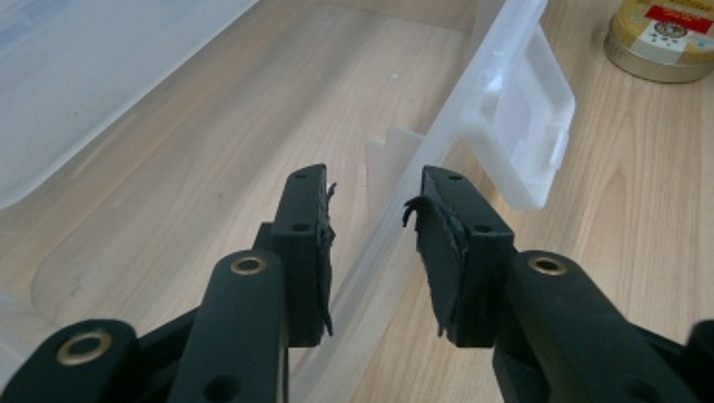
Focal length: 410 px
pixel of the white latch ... (x=524, y=130)
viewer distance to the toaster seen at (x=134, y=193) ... Not visible.
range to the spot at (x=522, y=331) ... 7 centimetres.
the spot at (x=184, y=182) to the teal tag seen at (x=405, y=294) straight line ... Not in frame.
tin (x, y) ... (x=671, y=31)
